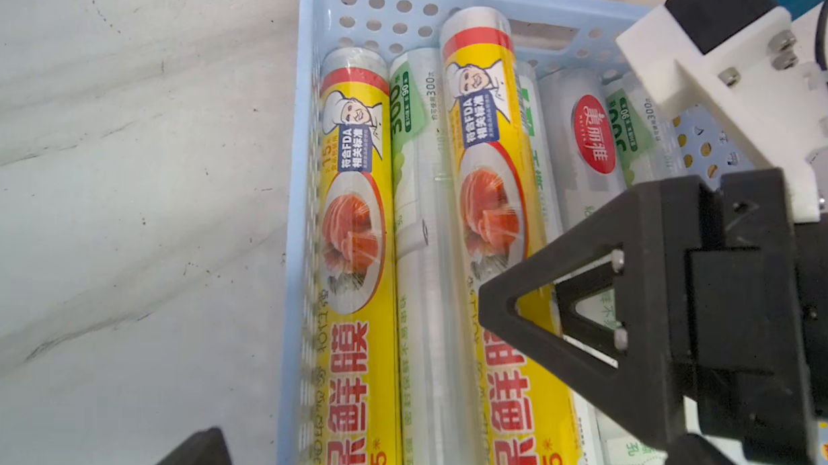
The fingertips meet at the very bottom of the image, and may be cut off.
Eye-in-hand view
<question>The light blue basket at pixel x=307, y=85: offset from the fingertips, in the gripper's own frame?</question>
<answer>It's 6.5 centimeters left, 4.1 centimeters up and 13.8 centimeters forward in the gripper's frame.</answer>
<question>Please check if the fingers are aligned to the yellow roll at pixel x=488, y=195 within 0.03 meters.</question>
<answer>yes</answer>
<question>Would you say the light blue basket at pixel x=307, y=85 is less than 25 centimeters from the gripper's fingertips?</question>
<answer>yes</answer>
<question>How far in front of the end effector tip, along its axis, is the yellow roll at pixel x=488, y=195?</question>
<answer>Still 12.6 centimeters.</answer>
